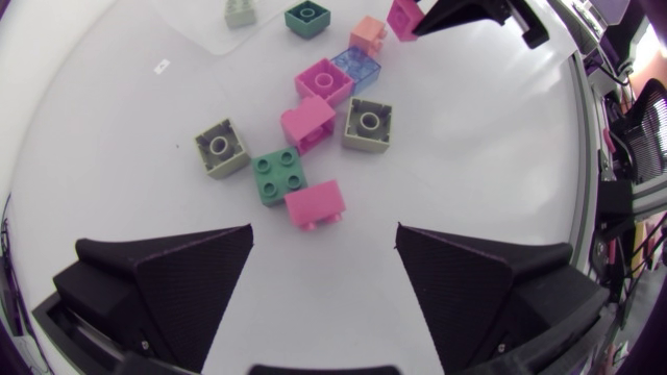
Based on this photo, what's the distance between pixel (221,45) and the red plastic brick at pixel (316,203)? 0.188 m.
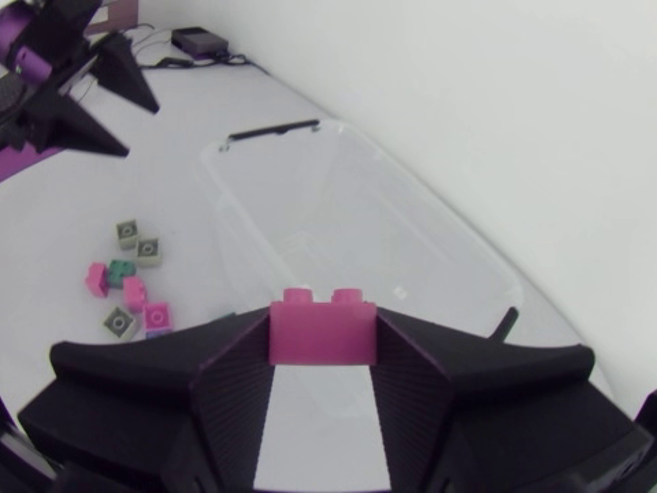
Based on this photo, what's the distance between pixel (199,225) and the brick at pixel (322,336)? 0.378 m.
